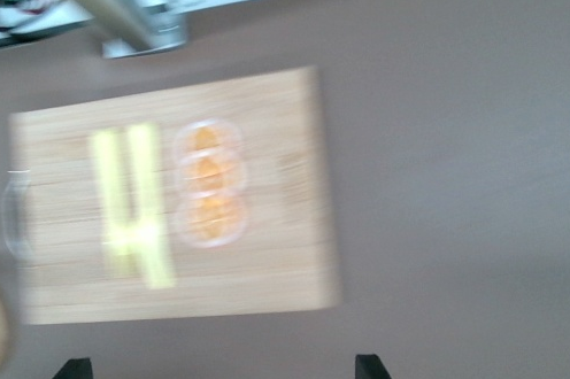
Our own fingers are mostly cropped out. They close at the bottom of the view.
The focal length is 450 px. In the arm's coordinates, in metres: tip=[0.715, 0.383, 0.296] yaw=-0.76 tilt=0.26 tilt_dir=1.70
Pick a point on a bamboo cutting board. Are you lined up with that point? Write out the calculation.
Bamboo cutting board: at (176, 202)
Going straight down, the gripper lands at: (299, 274)
Error right in the picture ~ -0.125 m
Error up in the picture ~ 0.073 m
Picture right, in the arm's axes = (cos(yaw), sin(yaw)) = (cos(-0.76), sin(-0.76)) = (0.725, -0.689)
Picture up, in the arm's axes = (-sin(yaw), cos(yaw)) = (0.689, 0.725)
Move = error right * picture right + error up * picture up = -0.125 * (0.725, -0.689) + 0.073 * (0.689, 0.725) = (-0.040, 0.139) m
Target = tip + move = (0.715, 0.383) + (-0.040, 0.139) = (0.675, 0.522) m
Length of the move = sqrt((-0.040)**2 + 0.139**2) = 0.145 m
Lined up (within 0.02 m)? 0.145 >= 0.02, so no
